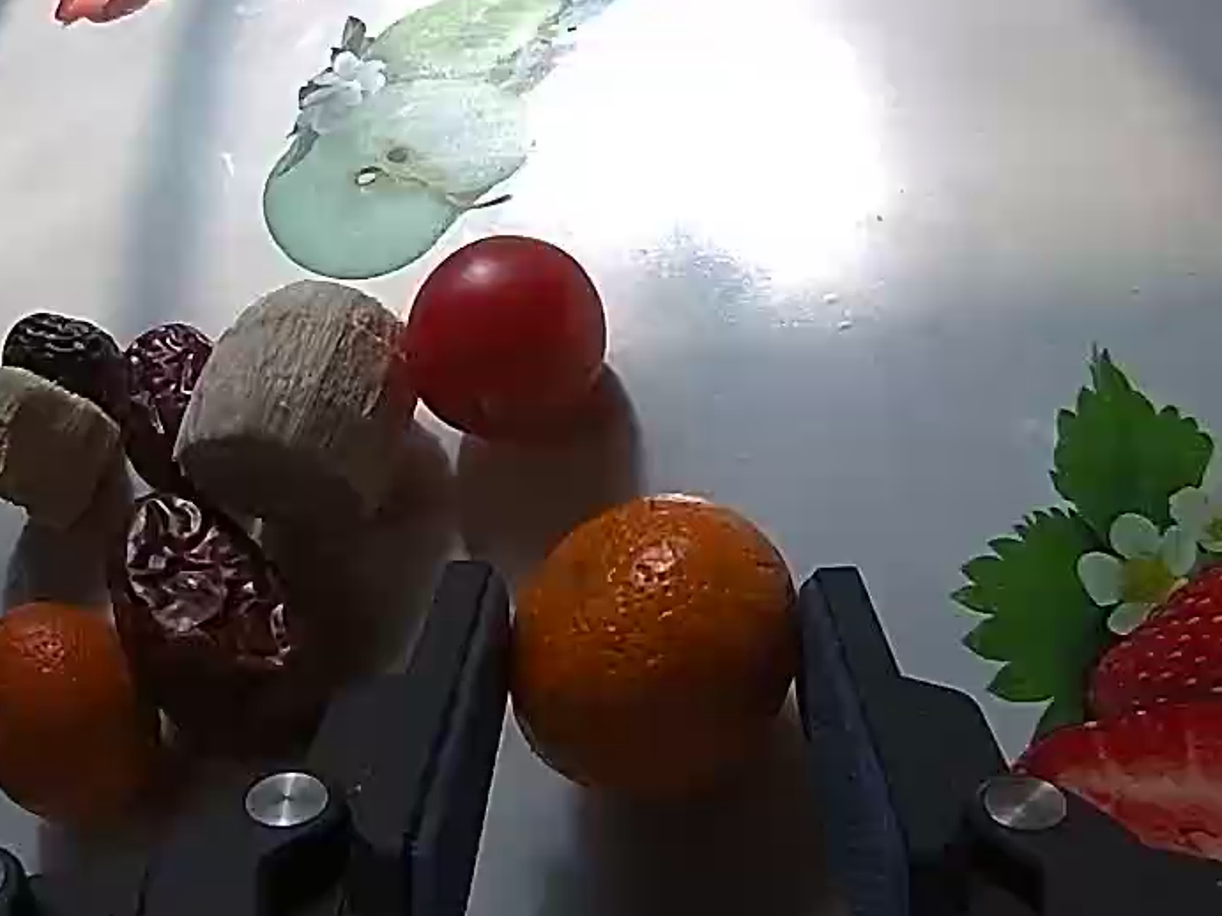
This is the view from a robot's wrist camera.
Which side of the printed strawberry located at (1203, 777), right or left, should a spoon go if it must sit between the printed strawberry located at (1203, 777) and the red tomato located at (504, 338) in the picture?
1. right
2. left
2. left
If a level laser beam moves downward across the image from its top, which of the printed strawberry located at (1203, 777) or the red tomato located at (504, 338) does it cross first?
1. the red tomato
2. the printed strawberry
1. the red tomato
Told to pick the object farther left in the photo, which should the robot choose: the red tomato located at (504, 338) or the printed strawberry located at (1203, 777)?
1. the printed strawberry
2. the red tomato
2. the red tomato
